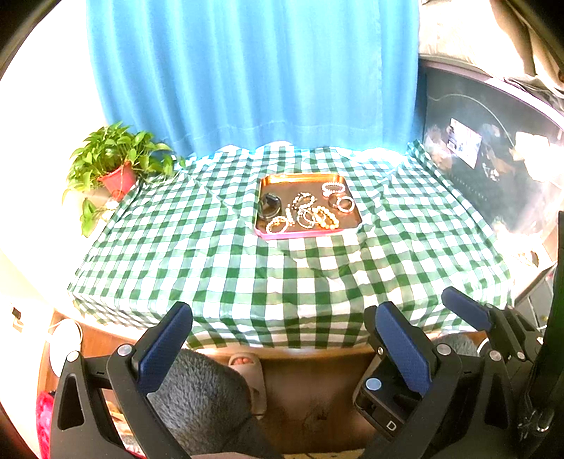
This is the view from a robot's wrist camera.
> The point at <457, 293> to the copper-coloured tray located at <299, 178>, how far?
~22.5 inches
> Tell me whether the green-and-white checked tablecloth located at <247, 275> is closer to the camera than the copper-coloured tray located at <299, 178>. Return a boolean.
true
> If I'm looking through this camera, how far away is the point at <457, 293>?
~5.2 inches
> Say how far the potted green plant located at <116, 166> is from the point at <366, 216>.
~32.8 inches
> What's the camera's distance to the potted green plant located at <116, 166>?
~22.8 inches
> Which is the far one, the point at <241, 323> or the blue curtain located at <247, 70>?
the blue curtain located at <247, 70>
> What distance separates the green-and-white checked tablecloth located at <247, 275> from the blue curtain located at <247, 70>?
~25.6 inches
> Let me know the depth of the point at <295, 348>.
~18.2 inches
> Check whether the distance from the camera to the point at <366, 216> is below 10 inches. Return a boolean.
false
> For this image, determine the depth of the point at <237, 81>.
~23.0 inches
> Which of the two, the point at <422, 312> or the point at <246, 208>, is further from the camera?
the point at <246, 208>
